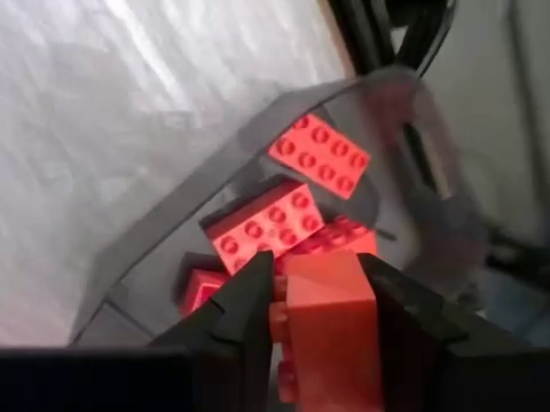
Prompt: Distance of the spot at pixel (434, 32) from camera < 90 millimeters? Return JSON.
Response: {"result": false}

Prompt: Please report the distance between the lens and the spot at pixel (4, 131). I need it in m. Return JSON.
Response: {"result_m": 0.174}

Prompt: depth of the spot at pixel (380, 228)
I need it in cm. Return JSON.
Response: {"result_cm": 28.7}

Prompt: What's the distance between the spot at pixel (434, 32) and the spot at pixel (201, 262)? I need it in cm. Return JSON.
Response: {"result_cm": 19.9}

